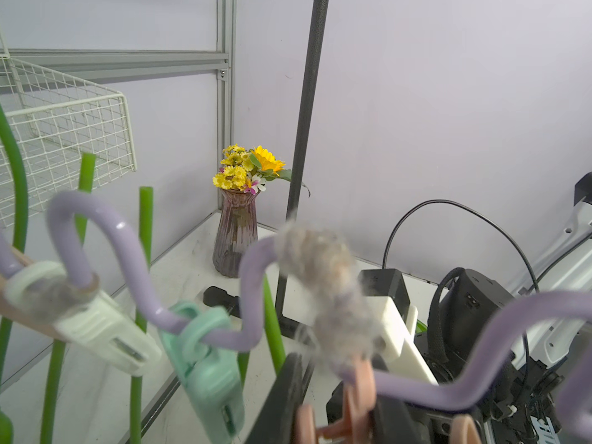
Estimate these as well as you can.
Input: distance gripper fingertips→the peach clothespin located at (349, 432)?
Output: 0.8 in
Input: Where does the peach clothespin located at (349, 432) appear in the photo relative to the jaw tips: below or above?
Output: below
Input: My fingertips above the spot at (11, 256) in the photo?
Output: no
